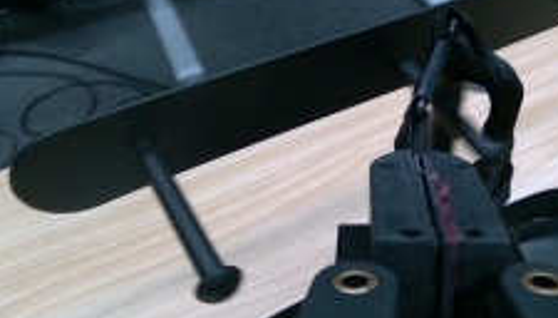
Tell which is farther away: the spot at pixel <83, 247> or the spot at pixel <65, 110>.
=> spot at pixel <65, 110>
camera to the spot at pixel <90, 95> distance pls
[millimetres]
=> 1450
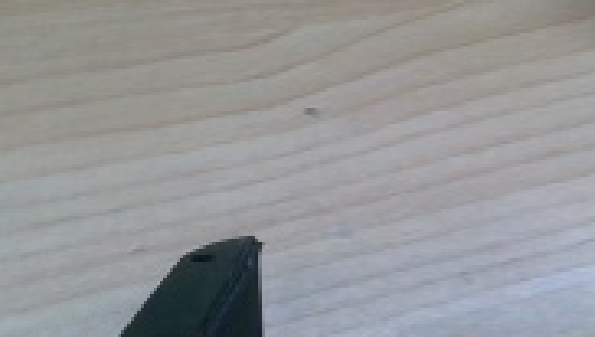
Tell which is farther away: the spot at pixel <308, 325> or the spot at pixel <452, 31>.
=> spot at pixel <452, 31>
camera to the spot at pixel <102, 145> distance pls
[millimetres]
=> 148
